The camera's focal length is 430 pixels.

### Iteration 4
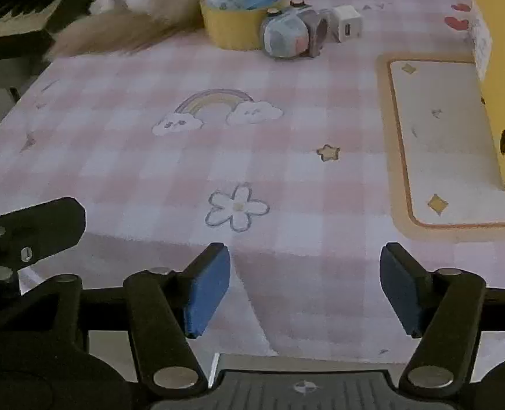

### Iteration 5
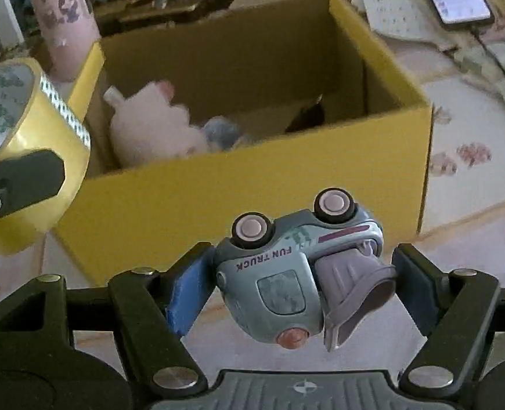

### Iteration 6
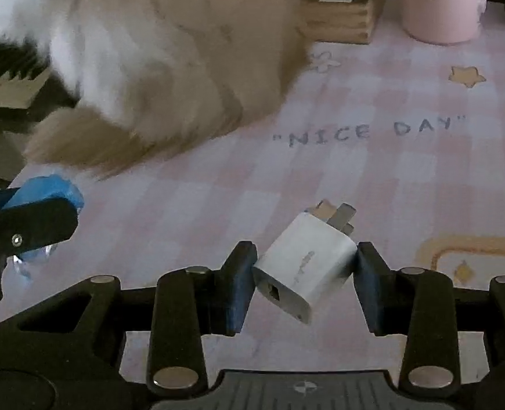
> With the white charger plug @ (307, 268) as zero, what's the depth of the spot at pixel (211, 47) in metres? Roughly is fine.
0.17
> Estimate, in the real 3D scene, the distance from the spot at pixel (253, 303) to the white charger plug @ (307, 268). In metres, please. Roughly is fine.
0.13
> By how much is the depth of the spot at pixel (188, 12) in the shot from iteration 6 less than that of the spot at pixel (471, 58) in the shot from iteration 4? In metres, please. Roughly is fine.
0.08
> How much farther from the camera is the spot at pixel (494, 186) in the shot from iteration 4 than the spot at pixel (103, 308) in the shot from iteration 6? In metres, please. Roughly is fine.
0.18
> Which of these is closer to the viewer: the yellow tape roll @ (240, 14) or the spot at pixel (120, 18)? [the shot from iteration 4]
yellow tape roll @ (240, 14)
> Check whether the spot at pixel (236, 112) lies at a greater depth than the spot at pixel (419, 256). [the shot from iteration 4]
Yes.
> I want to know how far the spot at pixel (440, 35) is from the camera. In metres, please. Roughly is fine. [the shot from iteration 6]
0.37
